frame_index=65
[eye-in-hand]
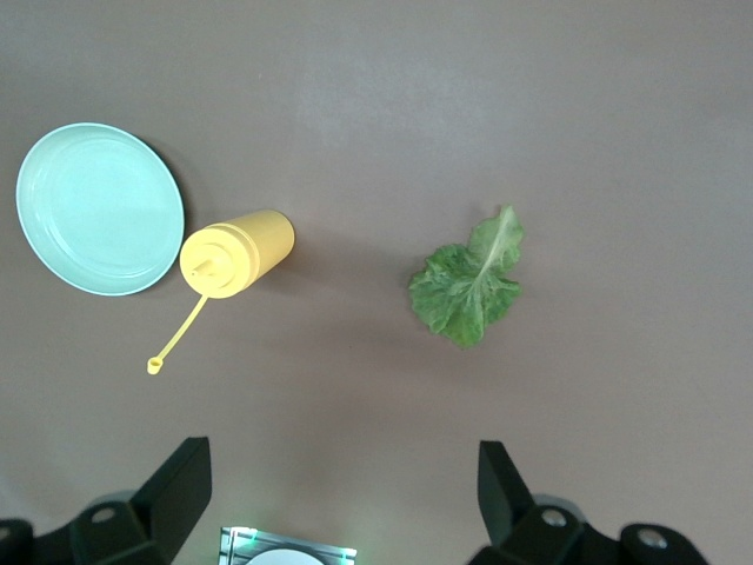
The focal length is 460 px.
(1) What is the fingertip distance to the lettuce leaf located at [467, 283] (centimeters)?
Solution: 38.6 centimeters.
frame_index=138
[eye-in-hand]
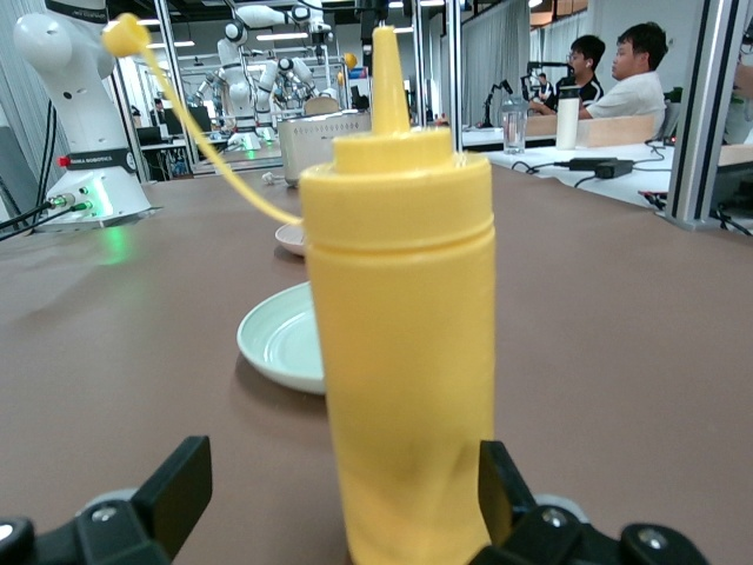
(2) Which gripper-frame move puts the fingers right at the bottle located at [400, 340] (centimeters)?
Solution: 1.6 centimeters right, 4.8 centimeters up, 3.3 centimeters back.
